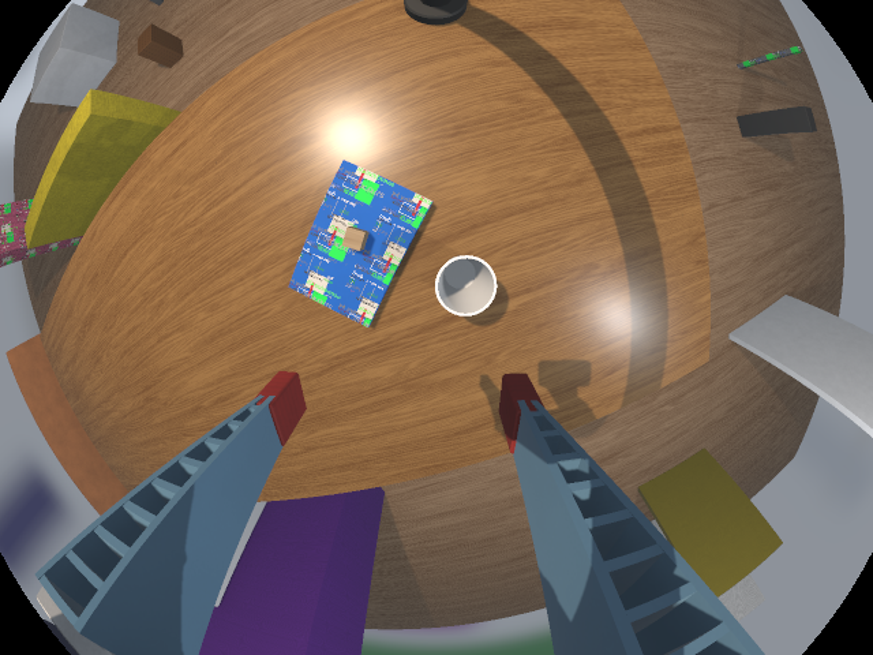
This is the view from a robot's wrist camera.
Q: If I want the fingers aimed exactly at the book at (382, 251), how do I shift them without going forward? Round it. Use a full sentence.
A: For a straight-on approach to the book at (382, 251), shift the end effector 6 centimetres left and 2 centimetres up.
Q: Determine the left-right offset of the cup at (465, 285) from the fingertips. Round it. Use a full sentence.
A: Measured sideways from the fingers, the position of the cup at (465, 285) is 5 centimetres right.
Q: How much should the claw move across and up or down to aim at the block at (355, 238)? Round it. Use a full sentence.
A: Lining up the fingers on the block at (355, 238) means moving them 8 centimetres left and 4 centimetres up.
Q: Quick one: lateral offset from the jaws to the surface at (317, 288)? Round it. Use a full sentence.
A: In the left-right direction, the surface at (317, 288) is displaced from the claw by 15 centimetres left.
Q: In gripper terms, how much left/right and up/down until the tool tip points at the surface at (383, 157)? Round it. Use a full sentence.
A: Centering the claw on the surface at (383, 157) means moving it 6 centimetres left and 14 centimetres up.
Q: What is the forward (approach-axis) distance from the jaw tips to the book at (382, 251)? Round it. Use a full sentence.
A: The forward offset of the book at (382, 251) from the gripper's fingertips along the tool axis is 30 centimetres.
